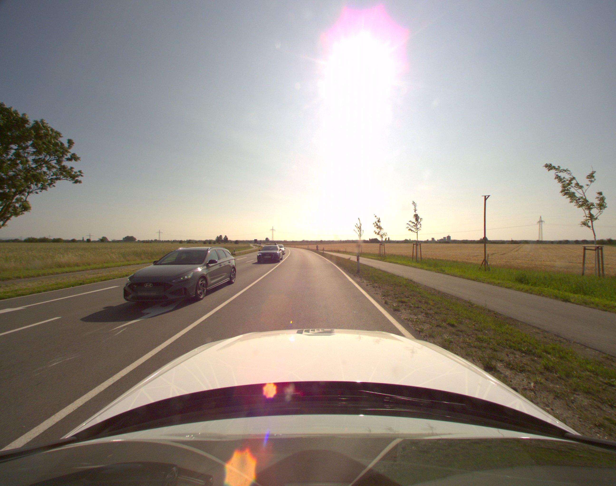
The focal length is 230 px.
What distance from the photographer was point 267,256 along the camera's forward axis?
1894cm

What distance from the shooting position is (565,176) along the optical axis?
11940 millimetres

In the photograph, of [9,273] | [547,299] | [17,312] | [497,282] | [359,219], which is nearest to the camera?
[17,312]

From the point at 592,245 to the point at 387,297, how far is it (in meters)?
13.6

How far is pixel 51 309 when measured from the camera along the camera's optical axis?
576cm

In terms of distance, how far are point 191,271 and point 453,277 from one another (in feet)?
37.2

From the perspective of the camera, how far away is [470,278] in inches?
434

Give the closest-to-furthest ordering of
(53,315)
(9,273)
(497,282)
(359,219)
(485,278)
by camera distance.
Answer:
(53,315)
(497,282)
(485,278)
(9,273)
(359,219)

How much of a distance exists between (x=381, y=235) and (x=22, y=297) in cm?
3099

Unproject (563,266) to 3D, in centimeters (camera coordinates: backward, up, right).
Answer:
(-1708, -181, 1859)

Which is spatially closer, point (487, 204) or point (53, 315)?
point (53, 315)

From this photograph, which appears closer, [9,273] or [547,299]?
[547,299]

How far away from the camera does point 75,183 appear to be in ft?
54.5

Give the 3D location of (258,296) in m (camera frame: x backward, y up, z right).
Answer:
(-6.73, -1.60, -1.56)

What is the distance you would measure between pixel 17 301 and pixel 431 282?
14.1m

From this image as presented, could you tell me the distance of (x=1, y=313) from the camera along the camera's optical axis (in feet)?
18.0

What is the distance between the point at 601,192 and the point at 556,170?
2.11m

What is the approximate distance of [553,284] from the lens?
8617 mm

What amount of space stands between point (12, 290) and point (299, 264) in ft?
43.0

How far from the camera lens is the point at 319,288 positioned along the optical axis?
765 centimetres

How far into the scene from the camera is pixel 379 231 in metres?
31.1

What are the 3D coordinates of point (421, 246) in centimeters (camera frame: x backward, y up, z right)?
(-2139, -45, 1014)

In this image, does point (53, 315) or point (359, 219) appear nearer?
point (53, 315)
